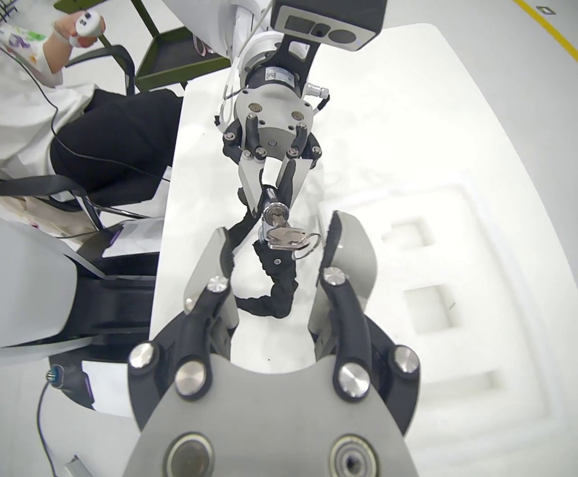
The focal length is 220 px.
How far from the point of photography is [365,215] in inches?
11.32

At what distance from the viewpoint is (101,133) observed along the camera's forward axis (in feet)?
1.671

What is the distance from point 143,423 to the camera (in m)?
0.055

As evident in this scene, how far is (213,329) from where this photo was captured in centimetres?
7.4

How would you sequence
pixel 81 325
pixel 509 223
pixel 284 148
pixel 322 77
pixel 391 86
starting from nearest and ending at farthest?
pixel 284 148
pixel 509 223
pixel 391 86
pixel 322 77
pixel 81 325

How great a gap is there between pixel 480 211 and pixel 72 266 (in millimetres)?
697

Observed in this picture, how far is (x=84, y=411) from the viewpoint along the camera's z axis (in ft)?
2.866

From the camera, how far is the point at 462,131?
331 mm

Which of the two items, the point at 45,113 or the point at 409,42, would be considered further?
the point at 45,113

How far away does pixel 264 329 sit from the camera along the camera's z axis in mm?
304

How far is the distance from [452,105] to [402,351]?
465mm

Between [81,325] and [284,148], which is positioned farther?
[81,325]

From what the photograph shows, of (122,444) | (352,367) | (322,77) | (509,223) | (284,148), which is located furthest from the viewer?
(122,444)

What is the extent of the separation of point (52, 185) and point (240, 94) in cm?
57.5

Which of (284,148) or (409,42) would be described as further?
(409,42)

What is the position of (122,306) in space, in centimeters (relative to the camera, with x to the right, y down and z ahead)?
(-49.2, 23.6, 65.6)

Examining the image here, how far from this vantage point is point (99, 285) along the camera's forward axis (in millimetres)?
653

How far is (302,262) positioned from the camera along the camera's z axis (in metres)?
0.323

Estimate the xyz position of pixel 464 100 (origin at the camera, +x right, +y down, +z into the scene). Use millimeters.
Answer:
(327, -229, 348)

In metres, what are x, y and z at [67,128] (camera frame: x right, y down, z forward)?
(-0.542, -0.263, 0.517)

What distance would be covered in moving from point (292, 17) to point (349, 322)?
0.166m

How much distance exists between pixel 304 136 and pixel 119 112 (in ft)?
1.772

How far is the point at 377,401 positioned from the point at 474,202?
32.5 cm
